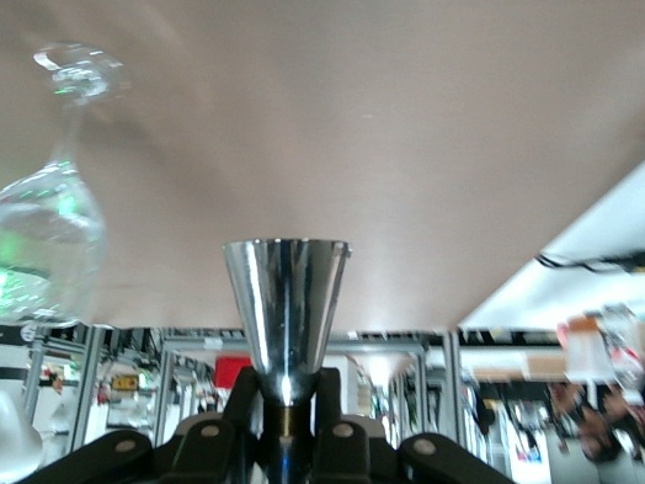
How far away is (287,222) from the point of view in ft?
2.200

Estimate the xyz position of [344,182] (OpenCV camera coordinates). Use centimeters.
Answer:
(2.5, -6.8, 55.1)

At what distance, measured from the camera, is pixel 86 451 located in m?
0.109

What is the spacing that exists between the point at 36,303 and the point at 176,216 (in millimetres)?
330

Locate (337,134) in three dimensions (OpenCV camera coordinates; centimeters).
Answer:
(1.5, -10.2, 45.3)

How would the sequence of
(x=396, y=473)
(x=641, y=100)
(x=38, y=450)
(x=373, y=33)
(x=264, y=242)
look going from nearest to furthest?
(x=396, y=473) < (x=264, y=242) < (x=373, y=33) < (x=641, y=100) < (x=38, y=450)

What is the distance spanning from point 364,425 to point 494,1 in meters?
0.283

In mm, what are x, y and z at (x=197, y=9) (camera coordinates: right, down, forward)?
(-83, -154, 310)

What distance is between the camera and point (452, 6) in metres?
0.304

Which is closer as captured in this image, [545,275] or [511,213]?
[511,213]

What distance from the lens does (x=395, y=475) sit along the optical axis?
0.360 ft

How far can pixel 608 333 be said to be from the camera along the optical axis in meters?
1.266

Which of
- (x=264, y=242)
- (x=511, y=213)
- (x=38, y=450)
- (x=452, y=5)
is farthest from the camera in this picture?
(x=38, y=450)

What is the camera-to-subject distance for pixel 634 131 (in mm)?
436

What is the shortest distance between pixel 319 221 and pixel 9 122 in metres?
0.375

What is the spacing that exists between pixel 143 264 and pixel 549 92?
73.6cm

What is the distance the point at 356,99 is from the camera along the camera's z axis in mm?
400

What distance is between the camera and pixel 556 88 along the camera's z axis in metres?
0.379

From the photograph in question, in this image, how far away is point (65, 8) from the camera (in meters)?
0.310

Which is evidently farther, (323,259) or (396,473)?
(323,259)

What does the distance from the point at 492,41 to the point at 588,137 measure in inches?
7.01

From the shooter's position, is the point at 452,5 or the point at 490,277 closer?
the point at 452,5

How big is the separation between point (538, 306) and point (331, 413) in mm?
1189
